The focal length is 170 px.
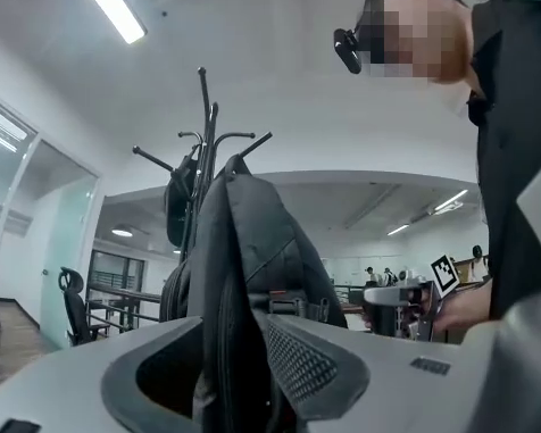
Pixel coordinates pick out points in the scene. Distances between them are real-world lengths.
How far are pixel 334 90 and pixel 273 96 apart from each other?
2.736ft

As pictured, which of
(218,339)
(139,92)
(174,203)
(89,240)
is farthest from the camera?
(139,92)

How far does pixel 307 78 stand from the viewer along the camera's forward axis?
6.796 feet

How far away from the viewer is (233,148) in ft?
5.68

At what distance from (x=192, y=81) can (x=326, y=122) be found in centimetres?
169.5

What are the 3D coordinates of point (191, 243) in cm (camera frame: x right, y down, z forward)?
(-15.0, 5.1, 30.0)

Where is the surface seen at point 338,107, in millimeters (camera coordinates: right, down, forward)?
(863, -1340, 1944)

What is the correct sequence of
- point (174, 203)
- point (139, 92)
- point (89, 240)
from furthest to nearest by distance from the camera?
point (139, 92) → point (89, 240) → point (174, 203)

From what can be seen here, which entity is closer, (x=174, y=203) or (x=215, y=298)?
(x=215, y=298)

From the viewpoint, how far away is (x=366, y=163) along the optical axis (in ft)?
5.08

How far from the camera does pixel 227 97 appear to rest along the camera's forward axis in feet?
6.69

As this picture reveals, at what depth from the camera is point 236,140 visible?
70.00 inches

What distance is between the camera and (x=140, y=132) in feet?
6.48

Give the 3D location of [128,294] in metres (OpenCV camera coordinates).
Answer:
(-1.423, 0.794, 1.270)

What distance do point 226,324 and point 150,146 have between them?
2547 mm

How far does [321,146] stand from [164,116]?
213.3 centimetres

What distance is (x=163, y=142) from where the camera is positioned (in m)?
1.88

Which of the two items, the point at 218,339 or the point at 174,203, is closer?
the point at 218,339

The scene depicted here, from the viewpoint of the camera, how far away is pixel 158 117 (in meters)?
1.97

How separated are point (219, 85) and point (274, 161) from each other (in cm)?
146.6

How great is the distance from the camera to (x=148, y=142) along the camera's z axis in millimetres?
1918

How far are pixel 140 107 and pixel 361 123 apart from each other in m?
2.79

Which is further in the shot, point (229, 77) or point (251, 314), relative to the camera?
point (229, 77)
